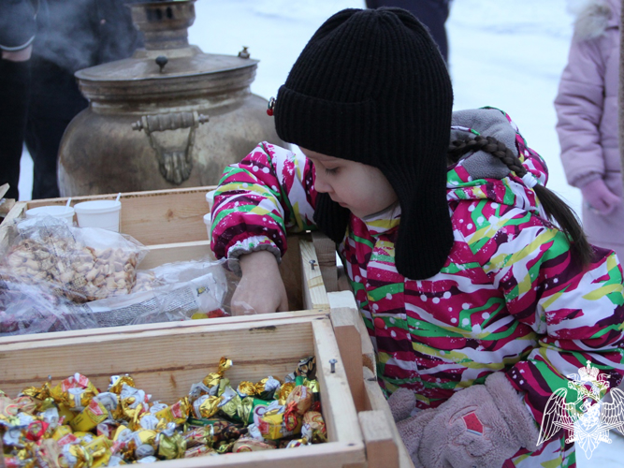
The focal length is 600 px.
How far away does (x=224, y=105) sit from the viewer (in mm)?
2083

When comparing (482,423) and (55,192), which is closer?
(482,423)

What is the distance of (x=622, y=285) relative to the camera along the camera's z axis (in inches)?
37.5

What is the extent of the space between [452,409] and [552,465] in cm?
25

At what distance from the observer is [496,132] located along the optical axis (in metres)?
1.06

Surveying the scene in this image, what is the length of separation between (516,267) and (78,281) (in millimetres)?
764

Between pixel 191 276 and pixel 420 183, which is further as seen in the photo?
pixel 191 276

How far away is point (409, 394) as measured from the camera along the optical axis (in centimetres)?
107

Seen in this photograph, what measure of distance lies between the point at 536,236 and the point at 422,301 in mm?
220

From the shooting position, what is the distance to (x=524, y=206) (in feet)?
3.22

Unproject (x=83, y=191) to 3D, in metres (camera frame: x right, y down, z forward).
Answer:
(-0.79, -0.15, 2.08)

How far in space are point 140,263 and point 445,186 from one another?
0.65m

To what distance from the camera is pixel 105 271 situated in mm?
1134

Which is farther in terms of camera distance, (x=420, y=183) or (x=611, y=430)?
(x=611, y=430)

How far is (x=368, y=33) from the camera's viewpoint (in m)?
0.88

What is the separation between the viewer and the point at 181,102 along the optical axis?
79.0 inches

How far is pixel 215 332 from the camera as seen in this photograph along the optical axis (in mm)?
877

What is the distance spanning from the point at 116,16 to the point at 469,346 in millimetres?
2739

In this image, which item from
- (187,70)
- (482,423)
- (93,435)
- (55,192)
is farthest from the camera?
(55,192)

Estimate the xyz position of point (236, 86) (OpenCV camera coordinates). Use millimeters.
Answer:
(-266, -518, 2110)

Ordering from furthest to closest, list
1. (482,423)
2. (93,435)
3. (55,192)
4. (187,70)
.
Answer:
(55,192)
(187,70)
(482,423)
(93,435)

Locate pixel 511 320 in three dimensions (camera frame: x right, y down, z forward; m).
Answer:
(0.34, 0.15, 1.03)

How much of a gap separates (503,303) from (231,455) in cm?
57
